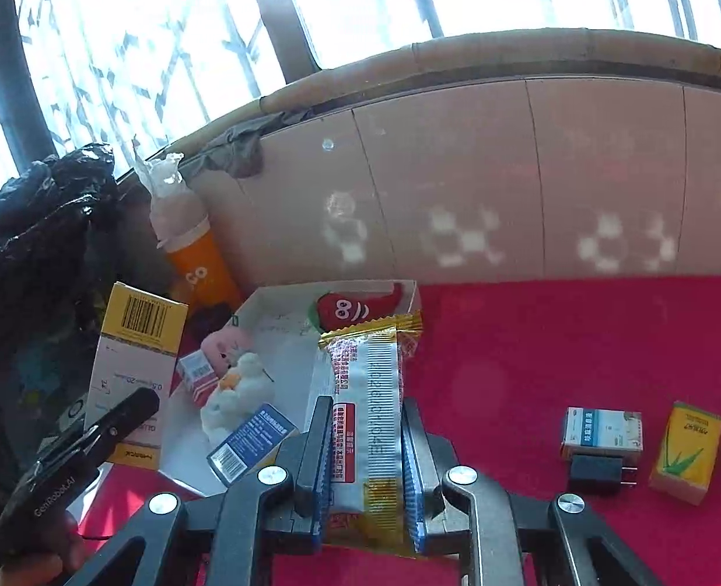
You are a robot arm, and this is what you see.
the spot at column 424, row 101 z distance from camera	353 millimeters
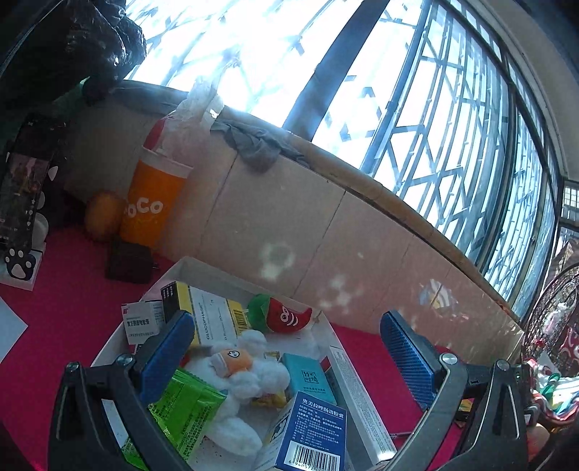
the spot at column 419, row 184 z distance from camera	671 millimeters
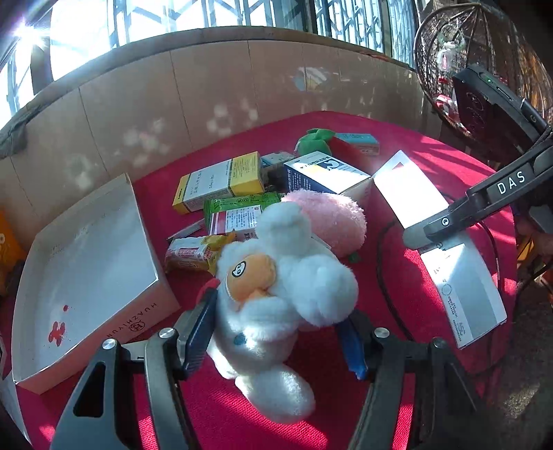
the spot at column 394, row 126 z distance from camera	454 millimeters
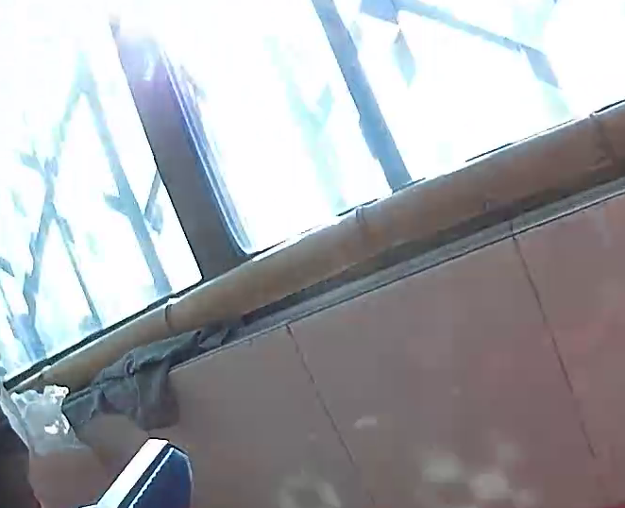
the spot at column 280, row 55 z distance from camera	638 millimeters
